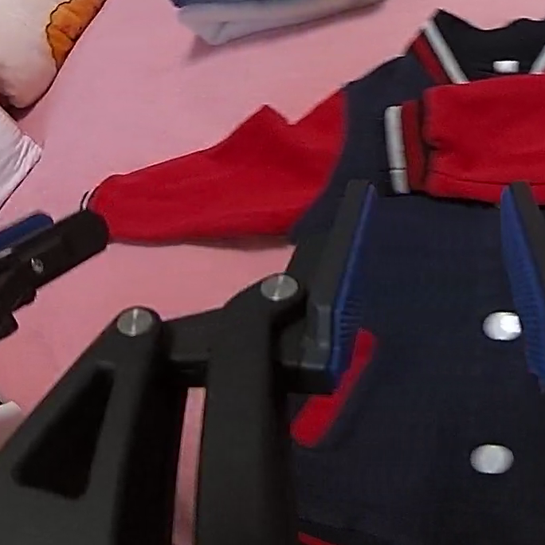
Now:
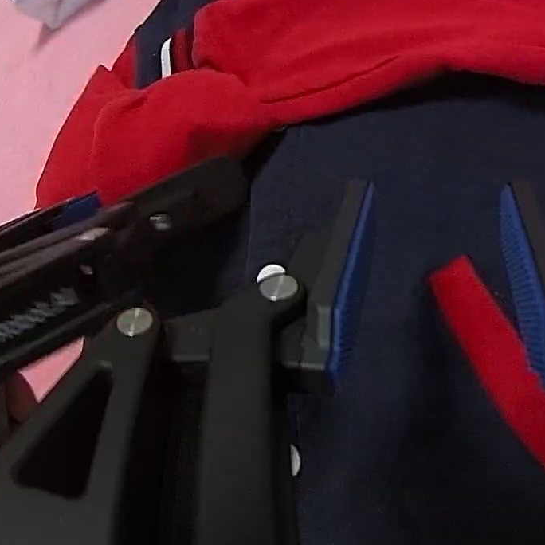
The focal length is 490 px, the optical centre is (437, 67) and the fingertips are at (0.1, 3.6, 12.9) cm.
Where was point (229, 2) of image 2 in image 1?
[458, 90]
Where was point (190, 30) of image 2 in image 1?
[419, 106]
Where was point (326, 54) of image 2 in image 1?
[544, 155]
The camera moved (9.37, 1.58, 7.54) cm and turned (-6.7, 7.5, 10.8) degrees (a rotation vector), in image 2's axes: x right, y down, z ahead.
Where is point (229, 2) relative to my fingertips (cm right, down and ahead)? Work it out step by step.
In image 1: (458, 90)
Lens distortion: too large to triangulate
Estimated depth ≈ 27.6 cm
Right of the camera ≈ -12.6 cm
Down from the camera ≈ -3.9 cm
Offset = (right, down, depth) - fingertips = (-12.6, -3.9, 27.6) - (0.1, 3.6, 12.9) = (-12.7, -7.5, 14.7) cm
Between the fingers? no
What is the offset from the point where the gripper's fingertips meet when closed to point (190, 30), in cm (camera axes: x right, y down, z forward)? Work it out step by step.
In image 1: (419, 106)
Lens distortion: too large to triangulate
Estimated depth ≈ 27.6 cm
Right of the camera ≈ -15.3 cm
Down from the camera ≈ -2.3 cm
Offset = (right, down, depth) - fingertips = (-15.3, -2.3, 27.6) - (0.1, 3.6, 12.9) = (-15.4, -5.9, 14.7) cm
Between the fingers? no
